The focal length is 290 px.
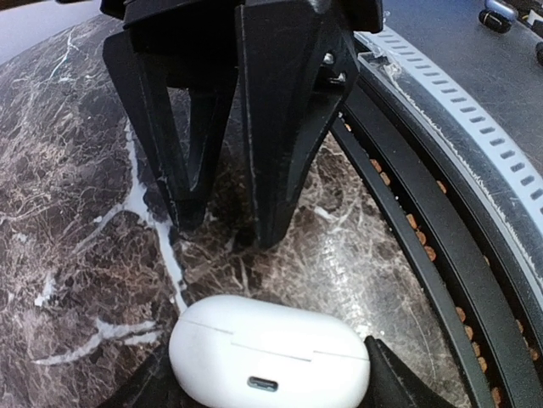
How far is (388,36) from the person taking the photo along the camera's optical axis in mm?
221

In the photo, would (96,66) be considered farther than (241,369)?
Yes

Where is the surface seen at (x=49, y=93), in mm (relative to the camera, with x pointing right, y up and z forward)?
(-212, 110, 218)

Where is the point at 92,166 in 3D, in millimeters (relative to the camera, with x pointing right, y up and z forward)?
(-105, 24, 157)

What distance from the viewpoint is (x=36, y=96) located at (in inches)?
8.72

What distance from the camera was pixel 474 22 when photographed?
0.267 metres

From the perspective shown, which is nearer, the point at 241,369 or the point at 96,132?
the point at 241,369

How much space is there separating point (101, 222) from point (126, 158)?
0.043 metres

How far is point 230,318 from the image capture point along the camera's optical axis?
8.4 centimetres

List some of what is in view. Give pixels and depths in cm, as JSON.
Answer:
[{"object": "case", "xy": [270, 348], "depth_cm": 7.8}]

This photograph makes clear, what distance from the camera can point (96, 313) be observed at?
0.357ft

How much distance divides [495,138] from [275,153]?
0.169m

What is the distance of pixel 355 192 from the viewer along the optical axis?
0.136 m

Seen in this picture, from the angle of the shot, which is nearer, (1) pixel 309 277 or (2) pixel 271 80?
(2) pixel 271 80

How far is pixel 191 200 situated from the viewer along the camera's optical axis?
11.7 centimetres

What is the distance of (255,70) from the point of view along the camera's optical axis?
0.067m

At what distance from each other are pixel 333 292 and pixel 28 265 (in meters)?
0.158

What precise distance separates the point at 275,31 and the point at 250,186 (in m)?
0.045
